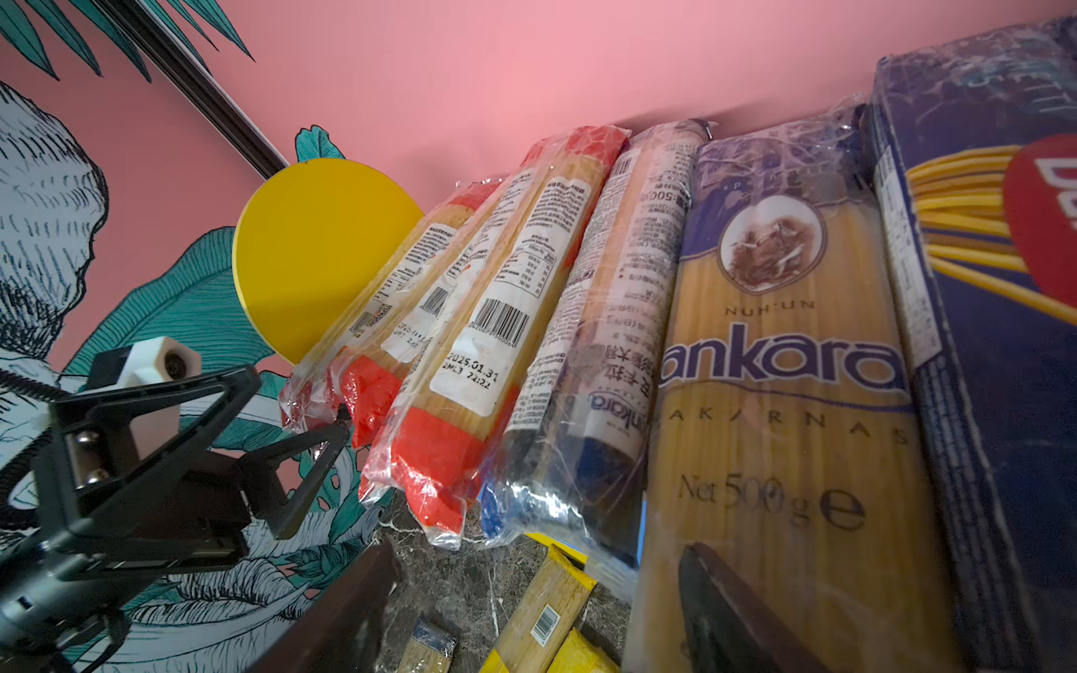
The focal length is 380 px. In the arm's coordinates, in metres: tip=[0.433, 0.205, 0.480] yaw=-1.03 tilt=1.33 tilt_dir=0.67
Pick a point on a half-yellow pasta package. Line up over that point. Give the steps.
Half-yellow pasta package: at (794, 566)
Where the gripper would land: (572, 592)
Error right in the image ~ 0.059 m
Error up in the image ~ -0.001 m
Image right, in the arm's axes = (cos(yaw), sin(yaw)) = (cos(-1.03), sin(-1.03)) = (0.515, -0.857)
Image up, in the arm's axes = (-sin(yaw), cos(yaw)) = (0.857, 0.515)
Move = error right * image right + error up * image up = 0.059 * (0.515, -0.857) + (-0.001) * (0.857, 0.515) = (0.030, -0.051) m
Target = tip + move = (0.433, 0.205) + (0.030, -0.051) = (0.463, 0.154) m
Distance to move = sqrt(0.030**2 + (-0.051)**2) = 0.059 m
Lined up to begin with (within 0.02 m)? 0.059 >= 0.02, so no
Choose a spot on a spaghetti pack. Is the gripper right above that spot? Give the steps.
Spaghetti pack: at (974, 122)
Where the gripper would land: (572, 592)
Error right in the image ~ 0.163 m
Error up in the image ~ 0.108 m
Image right, in the arm's axes = (cos(yaw), sin(yaw)) = (cos(-1.03), sin(-1.03)) = (0.515, -0.857)
Image up, in the arm's axes = (-sin(yaw), cos(yaw)) = (0.857, 0.515)
Move = error right * image right + error up * image up = 0.163 * (0.515, -0.857) + 0.108 * (0.857, 0.515) = (0.177, -0.084) m
Target = tip + move = (0.433, 0.205) + (0.177, -0.084) = (0.610, 0.121) m
Distance to move = sqrt(0.177**2 + (-0.084)**2) = 0.196 m
Lined up (within 0.02 m)? 0.196 >= 0.02, so no
